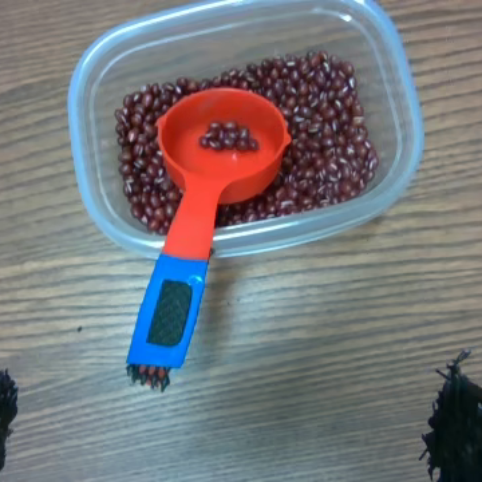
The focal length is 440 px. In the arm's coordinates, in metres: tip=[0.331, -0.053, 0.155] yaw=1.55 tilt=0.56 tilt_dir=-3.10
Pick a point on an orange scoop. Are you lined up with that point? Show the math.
Orange scoop: at (226, 188)
Going straight down, the gripper lands at: (239, 334)
Error right in the image ~ -0.005 m
Error up in the image ~ 0.072 m
Image right, in the arm's axes = (cos(yaw), sin(yaw)) = (cos(1.55), sin(1.55)) = (0.021, 1.000)
Image up, in the arm's axes = (-sin(yaw), cos(yaw)) = (-1.000, 0.021)
Move = error right * image right + error up * image up = -0.005 * (0.021, 1.000) + 0.072 * (-1.000, 0.021) = (-0.072, -0.003) m
Target = tip + move = (0.331, -0.053) + (-0.072, -0.003) = (0.259, -0.056) m
Distance to move = sqrt((-0.072)**2 + (-0.003)**2) = 0.072 m
Lined up (within 0.02 m)? 0.072 >= 0.02, so no
